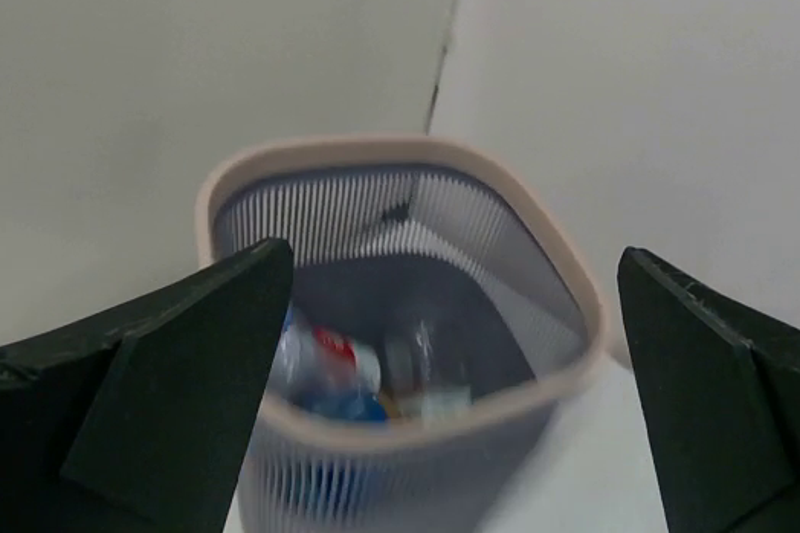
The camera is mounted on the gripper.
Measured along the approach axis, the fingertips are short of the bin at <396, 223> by 0.236 meters.
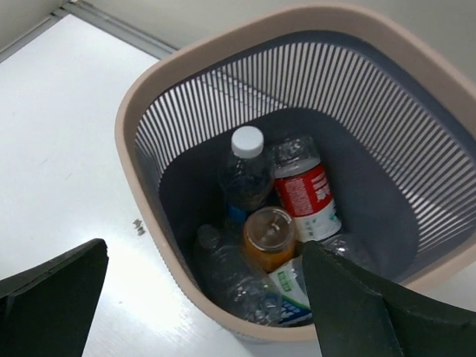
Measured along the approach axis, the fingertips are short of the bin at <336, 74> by 0.232 meters.
